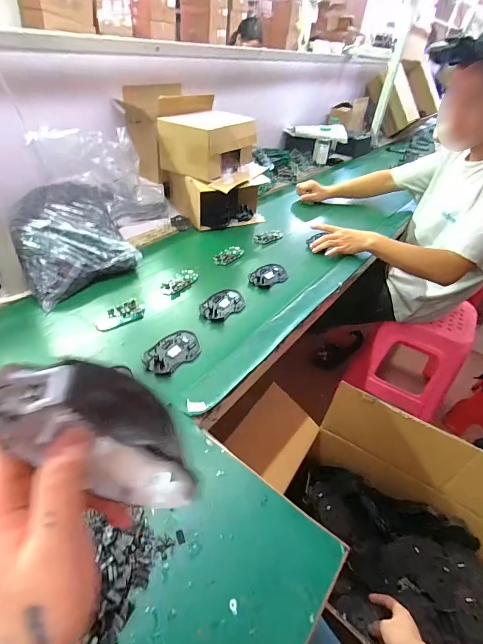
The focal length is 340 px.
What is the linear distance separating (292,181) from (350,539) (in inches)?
48.25

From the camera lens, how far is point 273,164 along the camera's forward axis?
133.9 centimetres

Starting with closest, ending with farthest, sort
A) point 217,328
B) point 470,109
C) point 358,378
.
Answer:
1. point 217,328
2. point 470,109
3. point 358,378

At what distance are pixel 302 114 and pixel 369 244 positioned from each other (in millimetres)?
1168

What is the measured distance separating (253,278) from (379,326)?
77.4 cm

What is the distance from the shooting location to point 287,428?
2.868ft

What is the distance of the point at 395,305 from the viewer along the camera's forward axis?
1.16 meters

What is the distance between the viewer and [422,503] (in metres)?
0.83

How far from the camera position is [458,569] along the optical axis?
0.76m

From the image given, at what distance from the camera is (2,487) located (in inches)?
6.40

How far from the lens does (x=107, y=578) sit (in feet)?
1.13

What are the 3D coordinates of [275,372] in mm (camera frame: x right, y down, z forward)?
(169, 255, 1703)

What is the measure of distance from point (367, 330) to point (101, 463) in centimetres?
135.4

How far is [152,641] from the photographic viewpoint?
1.068 feet

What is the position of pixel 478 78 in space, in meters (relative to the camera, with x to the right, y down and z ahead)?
(0.567, -0.581, 0.813)

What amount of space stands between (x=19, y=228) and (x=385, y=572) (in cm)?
107.8

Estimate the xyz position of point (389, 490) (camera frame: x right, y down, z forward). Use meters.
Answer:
(0.382, 0.435, 0.880)

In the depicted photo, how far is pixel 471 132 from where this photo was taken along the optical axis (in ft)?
2.91

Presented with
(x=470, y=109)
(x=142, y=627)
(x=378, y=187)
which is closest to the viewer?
(x=142, y=627)

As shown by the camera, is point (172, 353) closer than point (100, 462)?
No

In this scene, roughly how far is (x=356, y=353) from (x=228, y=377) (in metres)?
1.05

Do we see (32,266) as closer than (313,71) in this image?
Yes

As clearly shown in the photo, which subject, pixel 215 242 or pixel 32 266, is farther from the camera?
pixel 215 242
